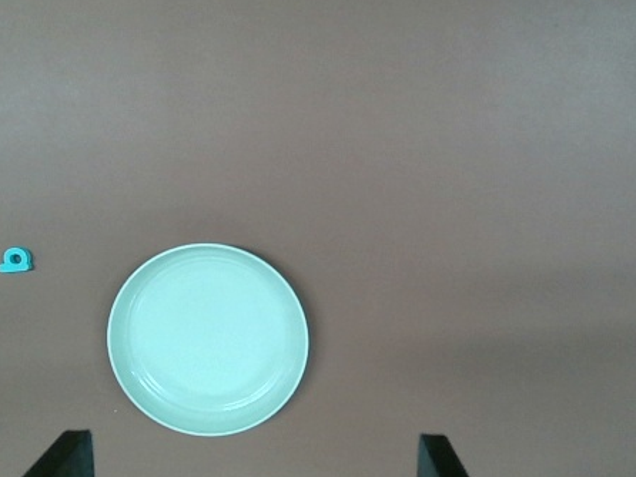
What depth does the camera see the green plate at <208, 338> at in inches? -> Depth: 22.1 inches.
What depth does the camera see the spot at pixel <515, 228> at in inches? -> Depth: 22.0 inches.
What depth does the camera see the spot at pixel <317, 46> at in inches? -> Depth: 20.8 inches.
What depth does the camera see the spot at pixel <380, 467> at in inches? -> Depth: 23.2 inches.
What depth does the camera see the spot at pixel <250, 101> at in inches? -> Depth: 21.0 inches.
What depth does the camera see the spot at pixel <361, 272> at in inches? -> Depth: 22.1 inches.
In the actual world, the spot at pixel <515, 228> is how far from the green plate at <208, 338> in inches? -> Approximately 12.9 inches.
